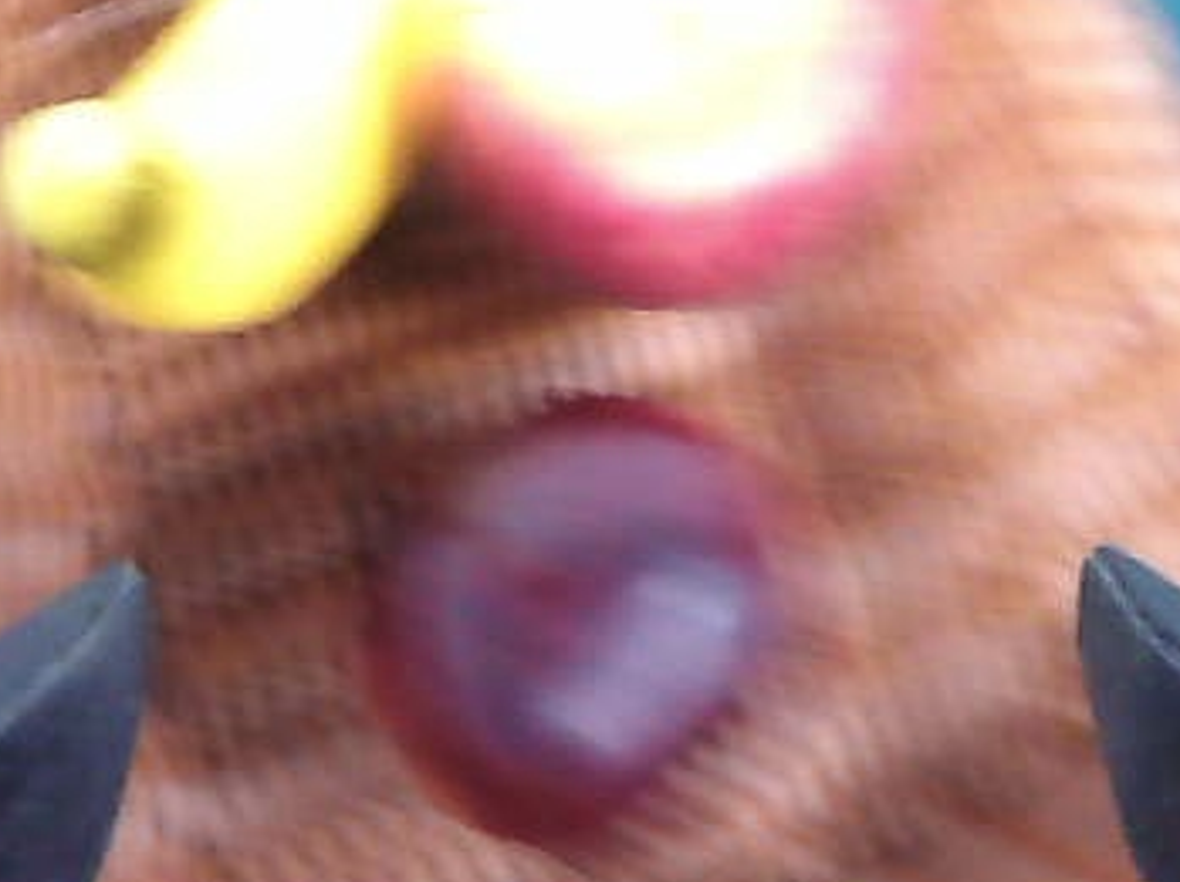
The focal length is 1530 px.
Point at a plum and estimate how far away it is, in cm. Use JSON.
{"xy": [576, 609], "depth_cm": 18.5}
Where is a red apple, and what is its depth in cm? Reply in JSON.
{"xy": [681, 62], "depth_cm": 20.5}
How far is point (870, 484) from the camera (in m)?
0.253
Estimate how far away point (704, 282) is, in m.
0.211
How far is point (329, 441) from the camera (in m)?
0.252
